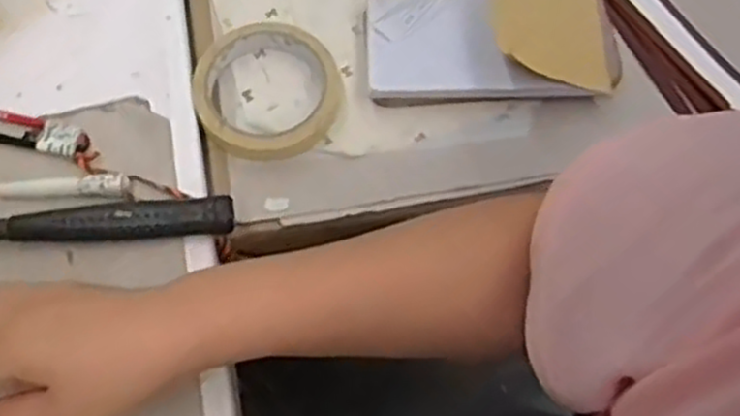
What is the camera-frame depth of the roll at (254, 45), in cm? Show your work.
Edges: (192, 92), (344, 93)
Real span across the line of sight: about 10.1 cm
Span in pixels = sqrt((344 - 192)^2 + (93 - 92)^2) = 152 px
Focal length: about 780 px
Depth = focal length * real span / span in pixels = 780 * 10.1 / 152 = 51.8 cm
